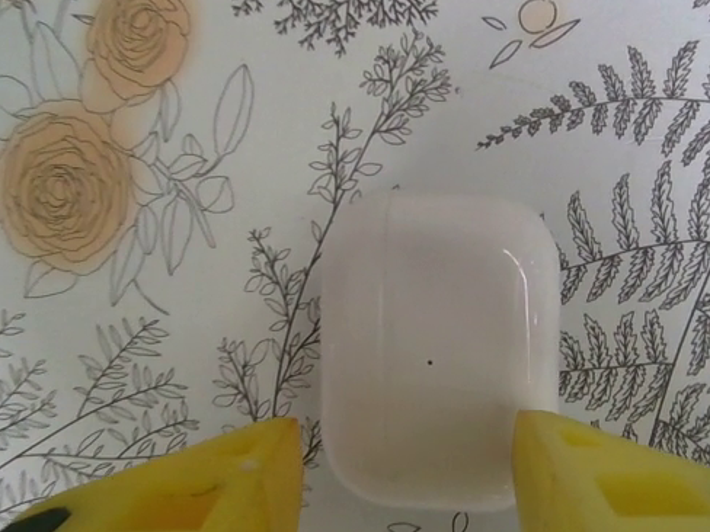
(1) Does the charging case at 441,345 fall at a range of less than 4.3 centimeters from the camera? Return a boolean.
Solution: false
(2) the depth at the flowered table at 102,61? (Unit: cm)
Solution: 13.6 centimeters
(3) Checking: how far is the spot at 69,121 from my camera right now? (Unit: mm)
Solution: 140 millimeters
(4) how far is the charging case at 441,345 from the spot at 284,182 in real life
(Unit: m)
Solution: 0.050 meters
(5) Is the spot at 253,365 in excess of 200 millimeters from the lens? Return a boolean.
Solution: false
